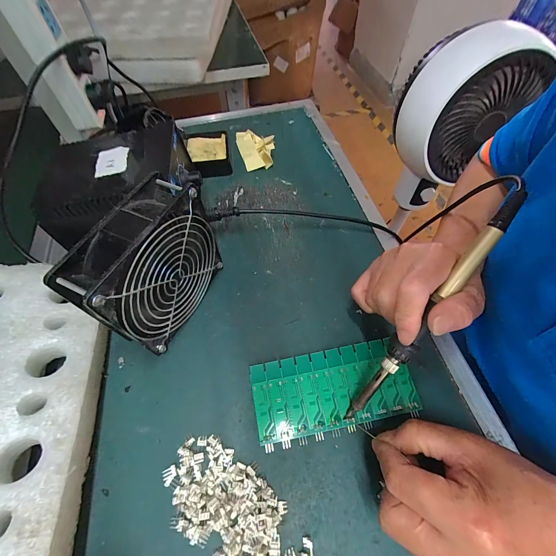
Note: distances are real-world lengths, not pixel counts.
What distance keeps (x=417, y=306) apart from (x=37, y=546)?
10.80 inches

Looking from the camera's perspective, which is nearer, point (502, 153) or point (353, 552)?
point (353, 552)

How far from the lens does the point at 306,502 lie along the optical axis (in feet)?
0.69

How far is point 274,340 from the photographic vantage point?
0.909 ft

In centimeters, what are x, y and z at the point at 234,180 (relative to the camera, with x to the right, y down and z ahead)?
(-6.2, -13.7, 39.3)

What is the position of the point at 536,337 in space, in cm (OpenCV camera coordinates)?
(19.5, 4.5, 21.1)

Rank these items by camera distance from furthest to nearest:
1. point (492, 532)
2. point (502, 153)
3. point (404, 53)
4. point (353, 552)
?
point (404, 53) → point (502, 153) → point (353, 552) → point (492, 532)

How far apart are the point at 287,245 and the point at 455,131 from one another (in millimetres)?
402

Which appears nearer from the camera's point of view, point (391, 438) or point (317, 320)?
point (391, 438)

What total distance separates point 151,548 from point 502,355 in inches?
12.44

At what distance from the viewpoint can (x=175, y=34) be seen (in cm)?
49.9

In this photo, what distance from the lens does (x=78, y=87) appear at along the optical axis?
360 mm

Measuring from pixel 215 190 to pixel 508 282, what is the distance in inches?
13.49

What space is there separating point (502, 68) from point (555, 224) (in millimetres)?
380

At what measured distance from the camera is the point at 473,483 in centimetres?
15.8

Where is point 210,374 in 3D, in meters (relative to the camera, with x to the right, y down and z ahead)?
(-0.063, 0.091, 0.262)

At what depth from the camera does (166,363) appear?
0.27 meters

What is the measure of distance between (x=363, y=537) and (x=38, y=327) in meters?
0.31

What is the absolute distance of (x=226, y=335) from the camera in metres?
0.28

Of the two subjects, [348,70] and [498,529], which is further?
[348,70]

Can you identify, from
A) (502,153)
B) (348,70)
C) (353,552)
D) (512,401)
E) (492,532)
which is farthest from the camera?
(348,70)

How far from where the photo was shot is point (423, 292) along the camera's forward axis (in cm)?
18.9

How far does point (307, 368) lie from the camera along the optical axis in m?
0.25
